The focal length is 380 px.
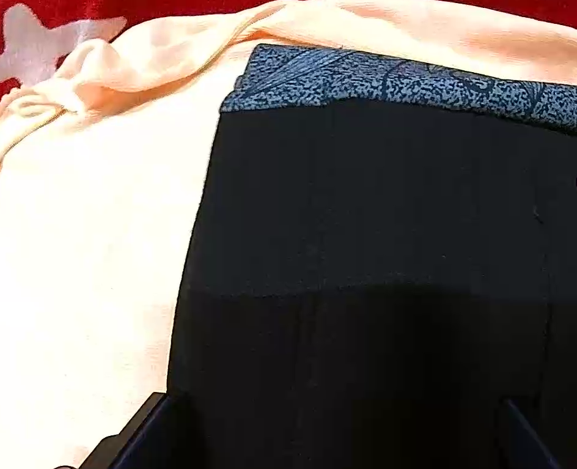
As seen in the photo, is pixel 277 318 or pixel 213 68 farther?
pixel 213 68

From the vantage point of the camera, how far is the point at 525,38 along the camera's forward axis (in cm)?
14.7

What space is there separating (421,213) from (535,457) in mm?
81

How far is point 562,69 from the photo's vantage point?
145mm

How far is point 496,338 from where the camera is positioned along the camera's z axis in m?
0.098

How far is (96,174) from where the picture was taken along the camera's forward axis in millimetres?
159

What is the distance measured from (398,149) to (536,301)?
0.069 metres

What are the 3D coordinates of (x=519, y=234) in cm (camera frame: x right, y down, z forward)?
(7.5, -0.2, 10.8)

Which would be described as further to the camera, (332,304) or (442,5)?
(442,5)

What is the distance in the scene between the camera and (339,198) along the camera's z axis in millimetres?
122

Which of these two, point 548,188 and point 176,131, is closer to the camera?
point 548,188

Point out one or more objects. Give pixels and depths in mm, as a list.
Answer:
- peach cloth [46,262]: 147 mm
- blue-grey patterned waistband [516,106]: 124 mm

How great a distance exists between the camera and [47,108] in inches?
7.36

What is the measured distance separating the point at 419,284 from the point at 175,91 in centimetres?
14.0

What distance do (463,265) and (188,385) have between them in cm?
9.5

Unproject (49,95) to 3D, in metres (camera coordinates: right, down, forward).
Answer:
(-0.142, -0.086, 0.180)

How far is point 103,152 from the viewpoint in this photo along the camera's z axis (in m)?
0.163

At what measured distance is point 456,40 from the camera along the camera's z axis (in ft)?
0.509
